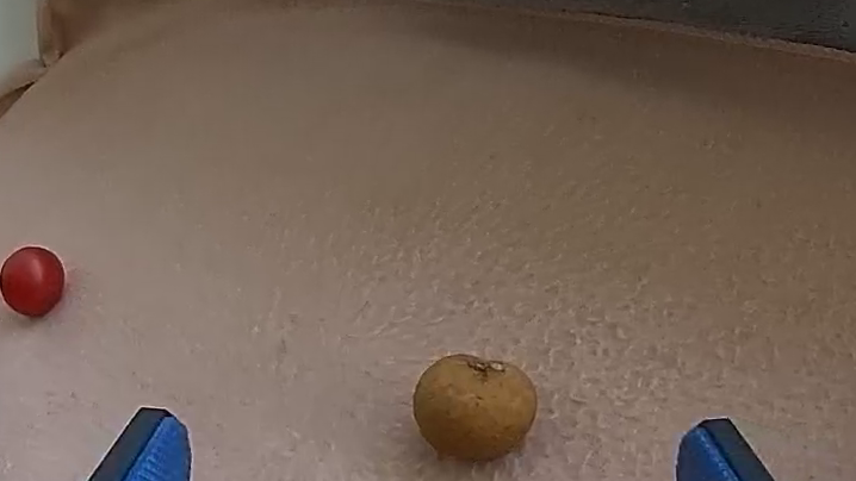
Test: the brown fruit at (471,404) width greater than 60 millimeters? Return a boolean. False
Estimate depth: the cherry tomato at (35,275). 234 millimeters.
